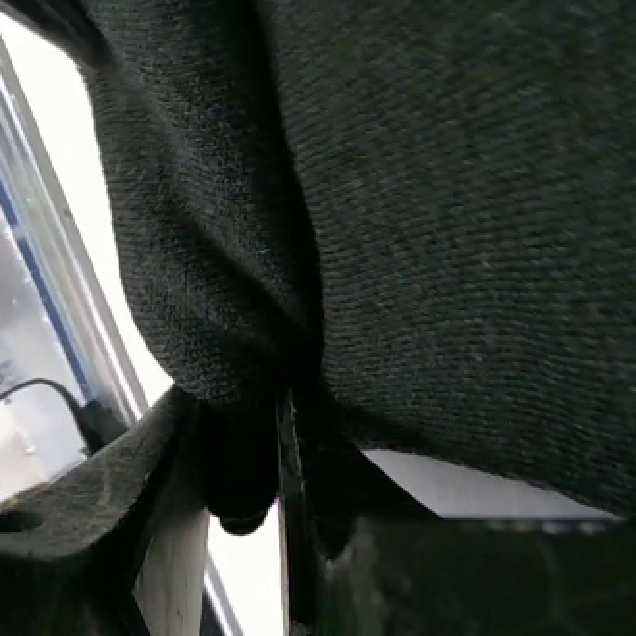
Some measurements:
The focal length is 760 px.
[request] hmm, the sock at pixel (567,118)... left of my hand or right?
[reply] Right.
